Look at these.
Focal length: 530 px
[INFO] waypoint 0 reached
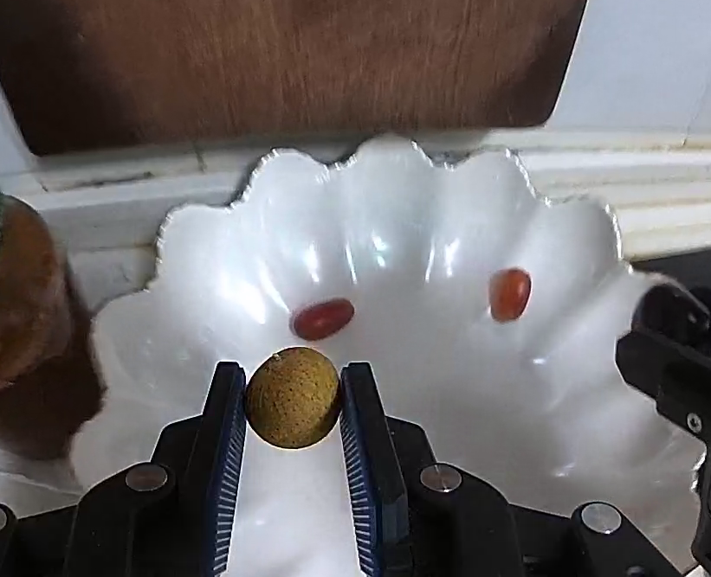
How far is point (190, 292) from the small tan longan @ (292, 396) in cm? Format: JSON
{"answer_cm": 15.5}

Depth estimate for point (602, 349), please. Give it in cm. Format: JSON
{"answer_cm": 26.5}

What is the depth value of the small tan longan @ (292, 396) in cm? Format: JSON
{"answer_cm": 10.9}

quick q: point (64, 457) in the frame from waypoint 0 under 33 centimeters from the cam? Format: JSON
{"answer": true}

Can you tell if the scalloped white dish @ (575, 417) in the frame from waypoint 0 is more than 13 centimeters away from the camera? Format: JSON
{"answer": true}

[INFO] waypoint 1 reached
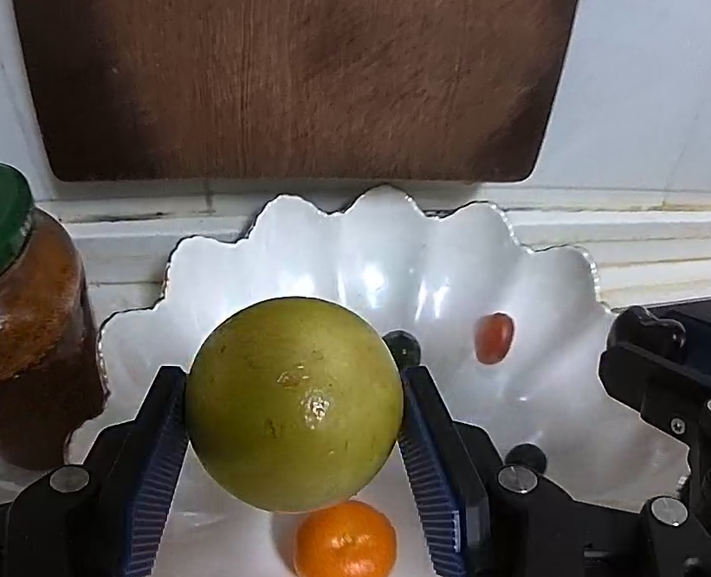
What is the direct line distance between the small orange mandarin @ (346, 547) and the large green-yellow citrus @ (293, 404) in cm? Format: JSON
{"answer_cm": 13.4}

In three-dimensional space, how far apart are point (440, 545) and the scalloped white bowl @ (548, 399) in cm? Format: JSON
{"answer_cm": 22.9}

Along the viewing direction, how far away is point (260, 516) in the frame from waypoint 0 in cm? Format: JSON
{"answer_cm": 22.9}

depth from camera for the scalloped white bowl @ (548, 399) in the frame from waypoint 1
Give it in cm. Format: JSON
{"answer_cm": 28.8}

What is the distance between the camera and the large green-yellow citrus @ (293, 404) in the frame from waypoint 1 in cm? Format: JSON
{"answer_cm": 9.5}

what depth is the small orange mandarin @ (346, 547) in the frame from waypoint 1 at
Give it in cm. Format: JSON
{"answer_cm": 19.9}

